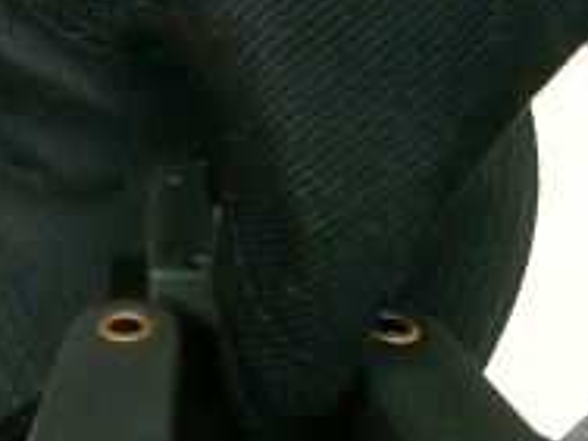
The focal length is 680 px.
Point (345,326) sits 0.069 m from the camera.
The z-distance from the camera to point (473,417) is 0.068 m.
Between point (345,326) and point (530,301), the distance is 0.392 m.
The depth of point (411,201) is 0.066 m.
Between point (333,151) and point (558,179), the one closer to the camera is point (333,151).
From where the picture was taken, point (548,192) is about 0.450 m away.
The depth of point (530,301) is 0.437 m.
